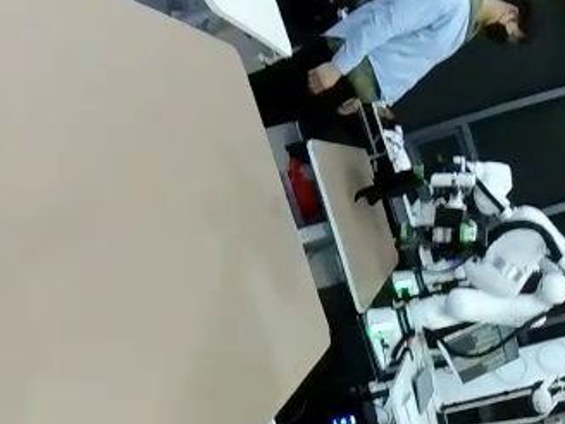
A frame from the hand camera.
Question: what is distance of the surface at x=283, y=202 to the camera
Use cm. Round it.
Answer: approximately 115 cm

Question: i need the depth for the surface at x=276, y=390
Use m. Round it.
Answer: approximately 0.85 m

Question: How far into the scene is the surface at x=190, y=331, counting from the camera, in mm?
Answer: approximately 681 mm

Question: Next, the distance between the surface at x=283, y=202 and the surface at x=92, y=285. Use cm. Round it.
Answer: approximately 64 cm

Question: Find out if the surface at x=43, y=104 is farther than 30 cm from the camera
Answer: yes

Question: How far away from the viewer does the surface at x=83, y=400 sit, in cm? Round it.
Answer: approximately 48 cm

